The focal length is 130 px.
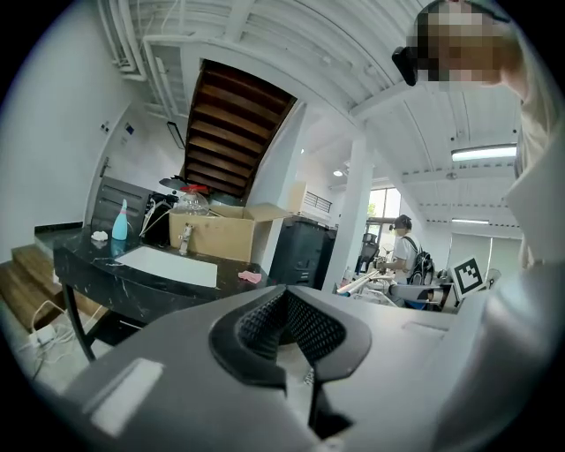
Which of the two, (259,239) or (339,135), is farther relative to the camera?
(339,135)

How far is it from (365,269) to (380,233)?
15.557 feet

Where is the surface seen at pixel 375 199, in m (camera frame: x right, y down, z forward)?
(4.784, -1.302, 6.130)

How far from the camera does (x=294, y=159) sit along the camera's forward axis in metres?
1.233

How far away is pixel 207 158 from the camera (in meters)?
1.966

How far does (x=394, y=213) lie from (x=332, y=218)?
10.108 ft

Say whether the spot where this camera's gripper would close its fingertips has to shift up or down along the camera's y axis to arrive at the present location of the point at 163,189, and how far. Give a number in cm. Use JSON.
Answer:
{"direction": "up", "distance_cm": 46.4}

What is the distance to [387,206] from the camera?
556.9 centimetres

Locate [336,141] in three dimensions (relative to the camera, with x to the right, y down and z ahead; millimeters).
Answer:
(2035, -3191, 4493)

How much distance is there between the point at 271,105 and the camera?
4.602ft

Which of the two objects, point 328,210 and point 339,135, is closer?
point 339,135

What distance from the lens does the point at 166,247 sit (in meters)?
0.616

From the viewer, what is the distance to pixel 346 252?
4.497ft

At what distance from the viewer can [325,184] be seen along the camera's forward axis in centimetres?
675.2

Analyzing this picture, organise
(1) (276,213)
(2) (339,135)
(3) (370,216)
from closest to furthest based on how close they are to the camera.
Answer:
(1) (276,213) → (2) (339,135) → (3) (370,216)

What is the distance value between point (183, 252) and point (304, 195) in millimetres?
2286

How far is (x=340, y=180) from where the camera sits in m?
7.050

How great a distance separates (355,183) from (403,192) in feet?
6.811

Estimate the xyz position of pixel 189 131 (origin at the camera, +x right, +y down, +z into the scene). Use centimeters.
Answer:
(-141.2, -137.3, 150.2)

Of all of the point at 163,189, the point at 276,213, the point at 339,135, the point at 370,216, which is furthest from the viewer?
the point at 370,216

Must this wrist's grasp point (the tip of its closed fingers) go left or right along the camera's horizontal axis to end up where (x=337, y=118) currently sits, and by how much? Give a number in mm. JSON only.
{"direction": "right", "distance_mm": 653}

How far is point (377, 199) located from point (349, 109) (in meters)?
6.261

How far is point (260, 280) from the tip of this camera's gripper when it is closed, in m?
0.595

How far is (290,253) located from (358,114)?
73.01 inches

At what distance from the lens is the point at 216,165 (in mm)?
2053

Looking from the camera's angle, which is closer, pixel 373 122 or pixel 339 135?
pixel 373 122

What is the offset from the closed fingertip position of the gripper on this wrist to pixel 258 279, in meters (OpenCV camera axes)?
(-0.138, 0.225, 0.521)
